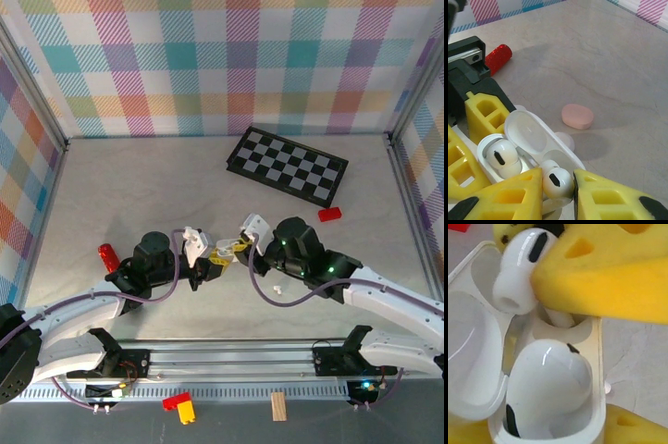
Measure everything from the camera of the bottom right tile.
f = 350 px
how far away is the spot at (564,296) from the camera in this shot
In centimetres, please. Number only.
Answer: 8.1
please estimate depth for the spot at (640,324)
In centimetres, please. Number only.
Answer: 37.4
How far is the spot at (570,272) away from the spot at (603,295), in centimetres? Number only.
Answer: 1.0
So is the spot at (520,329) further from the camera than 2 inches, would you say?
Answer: yes
